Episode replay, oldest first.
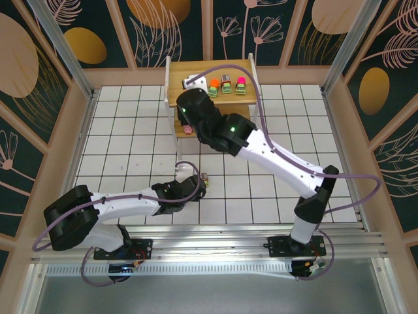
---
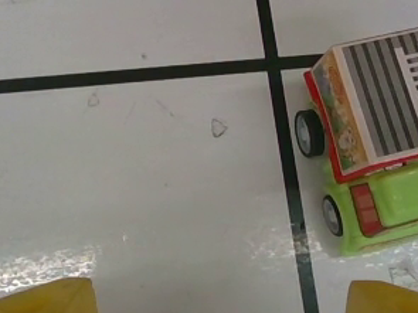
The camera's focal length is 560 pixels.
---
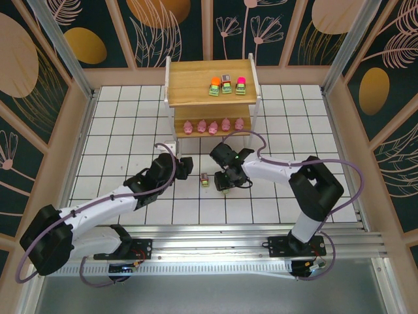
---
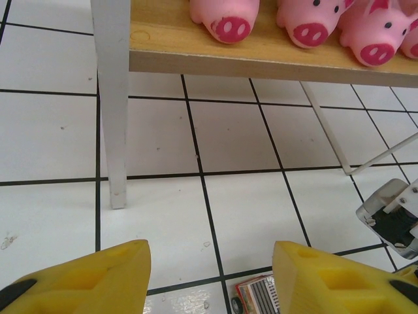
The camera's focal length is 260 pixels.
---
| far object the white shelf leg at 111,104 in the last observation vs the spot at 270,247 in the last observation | the spot at 270,247 in the last observation |
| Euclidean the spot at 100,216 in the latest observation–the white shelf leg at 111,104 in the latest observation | 5.3 inches |
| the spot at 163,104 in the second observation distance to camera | 6.2 inches |
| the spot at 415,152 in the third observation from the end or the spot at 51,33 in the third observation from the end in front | the spot at 415,152 in the third observation from the end |
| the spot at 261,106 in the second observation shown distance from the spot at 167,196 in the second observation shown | 1.4 inches |
